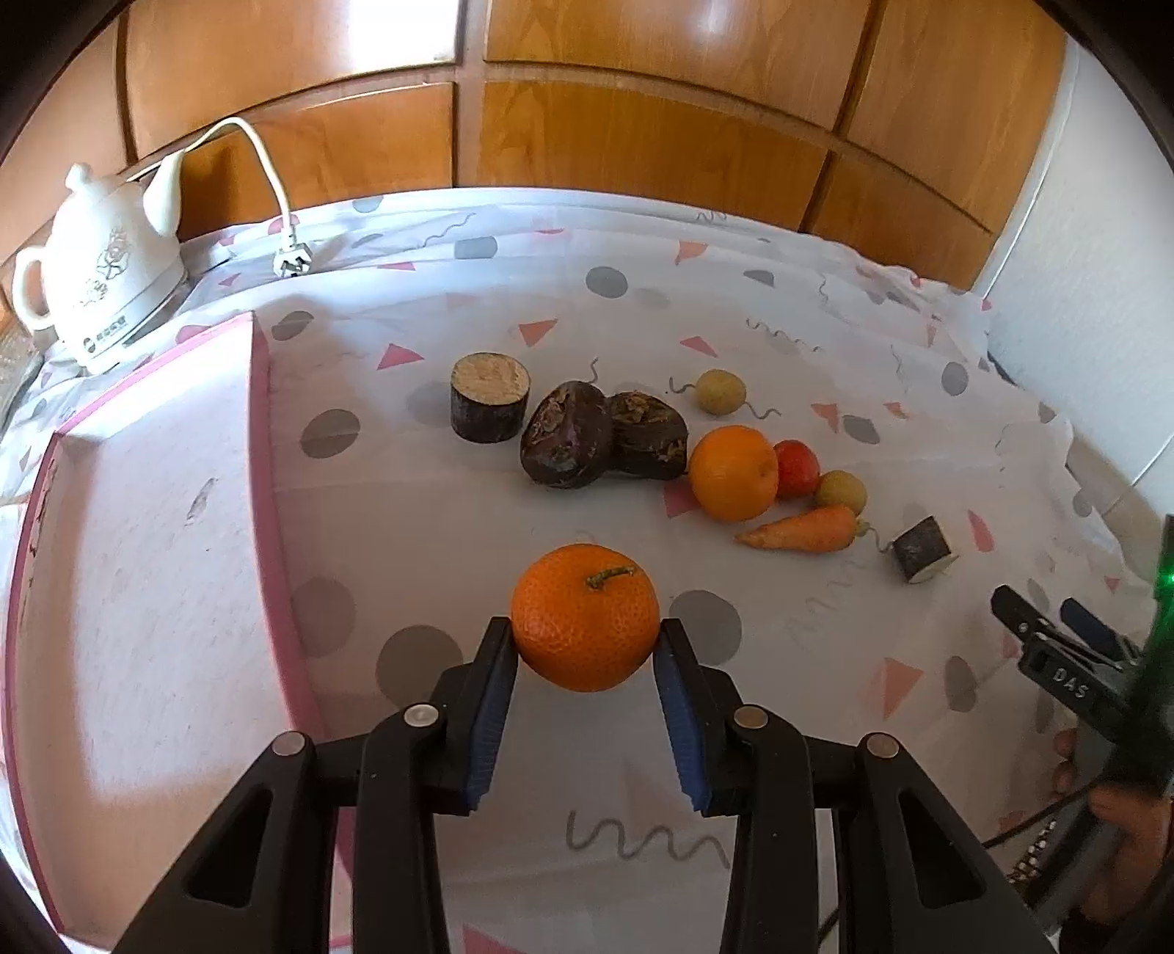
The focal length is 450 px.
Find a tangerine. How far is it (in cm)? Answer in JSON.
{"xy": [585, 618], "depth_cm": 10.0}
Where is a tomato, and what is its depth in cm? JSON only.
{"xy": [798, 468], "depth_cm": 19.3}
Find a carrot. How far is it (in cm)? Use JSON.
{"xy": [800, 530], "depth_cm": 18.0}
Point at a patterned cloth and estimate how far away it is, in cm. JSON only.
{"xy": [771, 309], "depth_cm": 31.3}
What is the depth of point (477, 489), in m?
0.182
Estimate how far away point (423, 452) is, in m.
0.188
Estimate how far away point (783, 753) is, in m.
0.064
